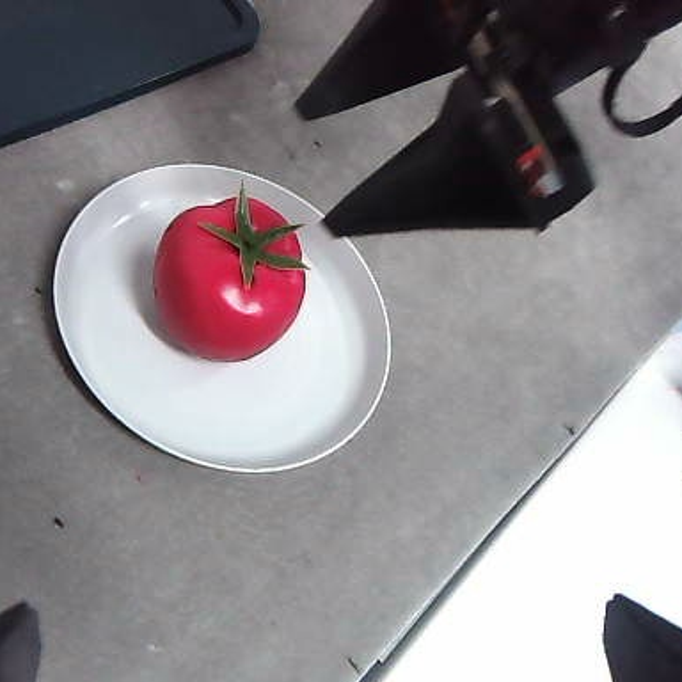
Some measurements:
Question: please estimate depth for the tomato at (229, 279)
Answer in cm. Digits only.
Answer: 39.4

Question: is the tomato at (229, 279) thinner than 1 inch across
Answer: no

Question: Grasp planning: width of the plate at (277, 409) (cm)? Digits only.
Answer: 18.8

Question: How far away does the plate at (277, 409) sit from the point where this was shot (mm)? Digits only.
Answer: 441

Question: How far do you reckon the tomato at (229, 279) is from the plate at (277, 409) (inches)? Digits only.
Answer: 3.2

